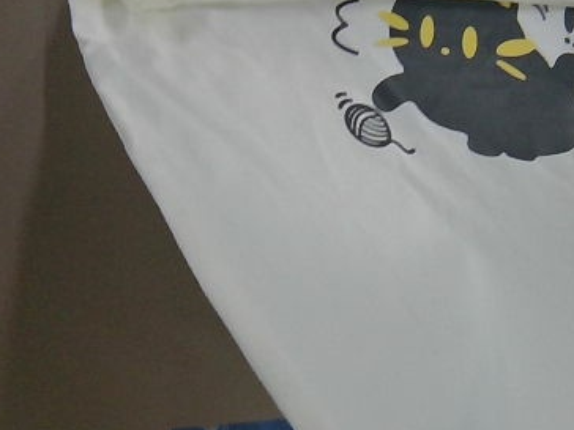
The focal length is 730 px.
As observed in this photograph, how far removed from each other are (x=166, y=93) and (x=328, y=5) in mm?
111

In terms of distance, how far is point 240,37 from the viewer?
412 mm

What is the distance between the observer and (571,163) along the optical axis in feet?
1.51

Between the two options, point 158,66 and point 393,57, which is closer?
point 158,66

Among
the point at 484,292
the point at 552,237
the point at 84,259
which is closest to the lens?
the point at 84,259

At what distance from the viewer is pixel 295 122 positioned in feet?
1.33

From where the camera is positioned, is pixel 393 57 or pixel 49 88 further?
pixel 393 57

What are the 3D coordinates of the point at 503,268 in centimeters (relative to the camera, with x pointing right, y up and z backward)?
(12.4, -3.1, -41.4)

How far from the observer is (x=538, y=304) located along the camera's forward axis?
41.0 centimetres

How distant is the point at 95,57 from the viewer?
1.270ft

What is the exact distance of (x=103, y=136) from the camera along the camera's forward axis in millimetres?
387

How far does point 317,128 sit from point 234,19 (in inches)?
2.98

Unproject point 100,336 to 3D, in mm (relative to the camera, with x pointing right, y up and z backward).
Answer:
(-94, -61, -374)

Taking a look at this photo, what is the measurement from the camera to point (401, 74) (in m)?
0.43

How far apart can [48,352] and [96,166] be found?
96mm

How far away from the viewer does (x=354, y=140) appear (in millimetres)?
413

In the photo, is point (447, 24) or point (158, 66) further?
point (447, 24)

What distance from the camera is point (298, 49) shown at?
420 millimetres

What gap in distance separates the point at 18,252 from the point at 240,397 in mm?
135

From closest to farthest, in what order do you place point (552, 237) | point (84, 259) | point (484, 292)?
point (84, 259) < point (484, 292) < point (552, 237)

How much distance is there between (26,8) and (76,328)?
0.539 feet

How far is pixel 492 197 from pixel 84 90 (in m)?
0.24

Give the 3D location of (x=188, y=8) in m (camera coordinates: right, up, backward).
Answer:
(-0.053, 0.112, -0.405)
